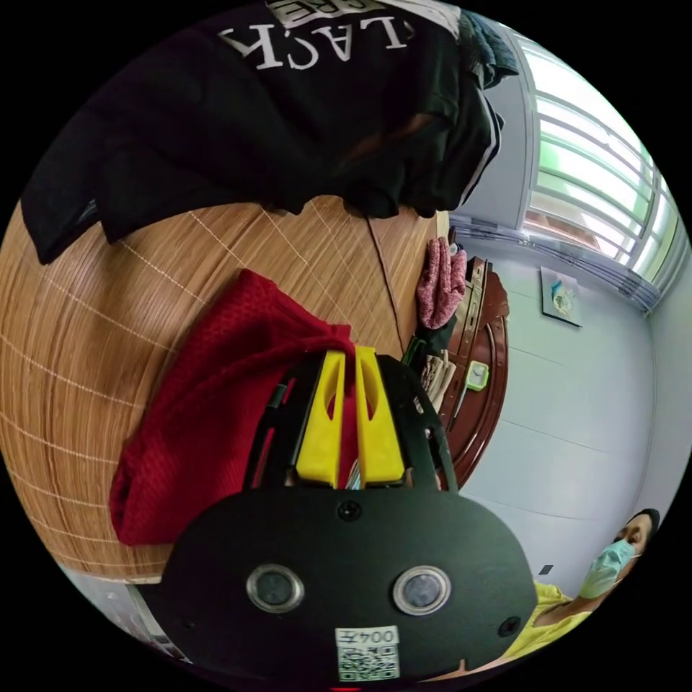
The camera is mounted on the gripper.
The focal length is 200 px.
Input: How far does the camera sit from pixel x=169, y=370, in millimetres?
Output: 140 millimetres from the camera.
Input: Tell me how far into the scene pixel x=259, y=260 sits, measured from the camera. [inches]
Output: I'd say 7.5 inches.
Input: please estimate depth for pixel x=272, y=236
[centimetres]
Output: About 19.1 centimetres from the camera.
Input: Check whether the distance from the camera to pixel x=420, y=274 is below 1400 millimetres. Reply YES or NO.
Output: YES
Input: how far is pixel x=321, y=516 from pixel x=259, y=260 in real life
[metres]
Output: Roughly 0.221 metres.
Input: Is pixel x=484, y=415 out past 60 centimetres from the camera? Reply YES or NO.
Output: YES
